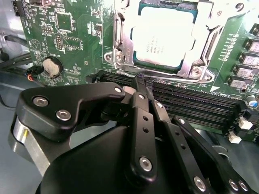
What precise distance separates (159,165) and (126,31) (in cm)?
10.5

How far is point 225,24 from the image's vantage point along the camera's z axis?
0.12 m

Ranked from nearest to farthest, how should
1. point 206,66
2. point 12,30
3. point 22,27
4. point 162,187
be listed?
point 162,187, point 206,66, point 22,27, point 12,30

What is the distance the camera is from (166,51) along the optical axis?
0.13 metres

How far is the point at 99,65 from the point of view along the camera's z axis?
0.17 meters

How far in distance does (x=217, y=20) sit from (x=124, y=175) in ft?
0.39

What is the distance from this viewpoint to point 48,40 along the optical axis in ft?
0.54

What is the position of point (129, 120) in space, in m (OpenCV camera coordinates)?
(0.000, 0.014, 0.096)

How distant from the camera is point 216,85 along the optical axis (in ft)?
0.47

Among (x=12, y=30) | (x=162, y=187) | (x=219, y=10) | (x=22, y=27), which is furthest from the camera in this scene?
(x=12, y=30)

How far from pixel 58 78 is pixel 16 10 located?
7.5 centimetres

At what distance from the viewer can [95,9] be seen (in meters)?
0.14

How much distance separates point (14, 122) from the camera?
7.3 cm

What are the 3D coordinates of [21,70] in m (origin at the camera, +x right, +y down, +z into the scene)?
(-0.150, -0.035, 0.222)

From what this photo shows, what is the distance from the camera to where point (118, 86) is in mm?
112

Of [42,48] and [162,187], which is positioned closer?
[162,187]

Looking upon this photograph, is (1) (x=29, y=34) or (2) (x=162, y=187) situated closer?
(2) (x=162, y=187)

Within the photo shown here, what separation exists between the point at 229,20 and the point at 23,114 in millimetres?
140

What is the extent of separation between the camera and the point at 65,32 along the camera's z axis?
0.15 m

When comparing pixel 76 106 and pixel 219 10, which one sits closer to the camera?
pixel 76 106

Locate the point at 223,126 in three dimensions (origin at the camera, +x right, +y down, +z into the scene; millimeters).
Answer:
(95, 30, 161)

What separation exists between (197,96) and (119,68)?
3.12 inches
